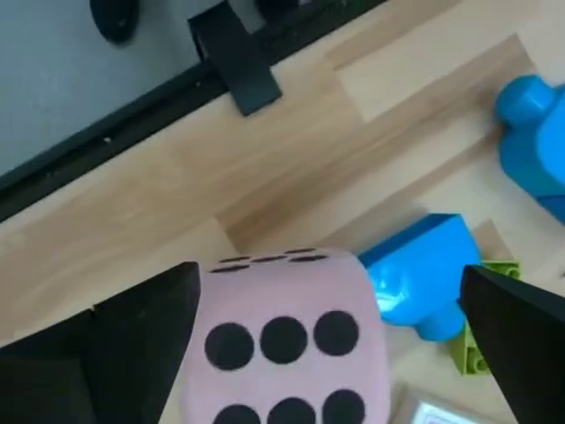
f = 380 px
Distance from camera: which is greater, the pink foam die at (291, 336) or the blue block at (420, 277)?
blue block
Distance from camera: which is greater, pixel (512, 30) or pixel (105, 366)?
pixel (512, 30)
Distance from camera: which is greater, pixel (90, 238) or pixel (480, 342)?
pixel (90, 238)
